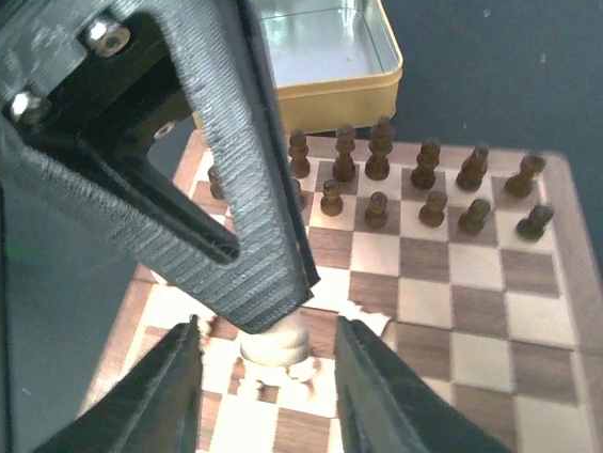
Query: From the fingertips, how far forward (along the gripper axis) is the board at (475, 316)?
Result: around 0.119 metres
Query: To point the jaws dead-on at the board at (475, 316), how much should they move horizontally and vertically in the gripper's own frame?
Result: 0.123 metres to the right, then 0.097 metres down
